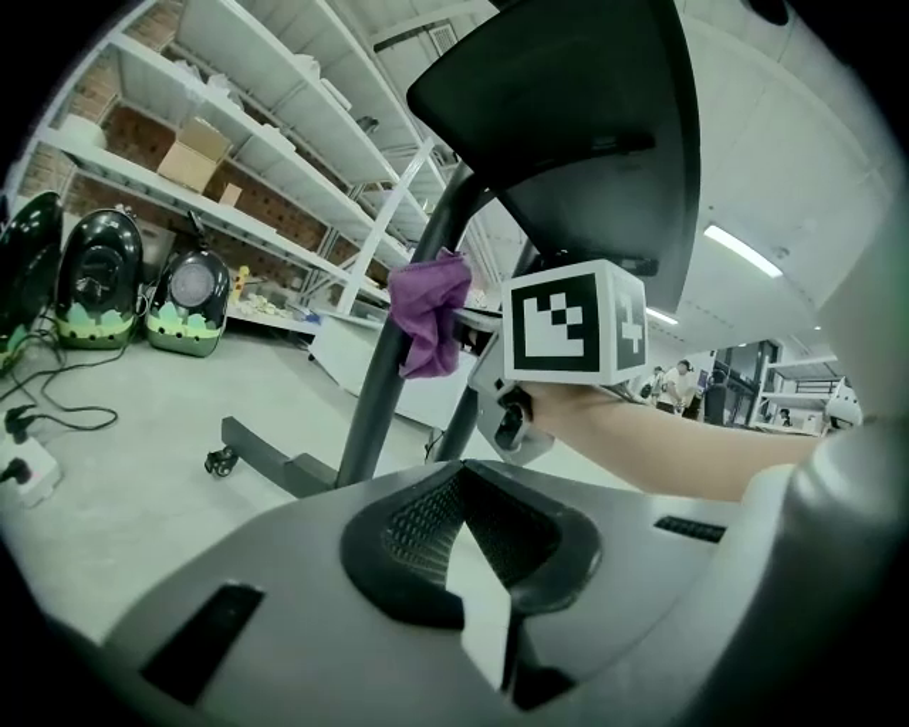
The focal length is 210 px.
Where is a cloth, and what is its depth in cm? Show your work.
Location: (428, 313)
Endpoints: (429, 260), (429, 376)
Span in the image = 376 - 260 = 116 px
Real span ≈ 13.1 cm
Depth = focal length * real span / span in the image = 210 * 13.1 / 116 = 23.7 cm
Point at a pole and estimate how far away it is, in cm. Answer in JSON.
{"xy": [392, 371], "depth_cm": 24.8}
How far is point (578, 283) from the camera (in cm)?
10.0
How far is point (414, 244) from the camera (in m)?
2.54
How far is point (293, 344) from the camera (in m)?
1.32
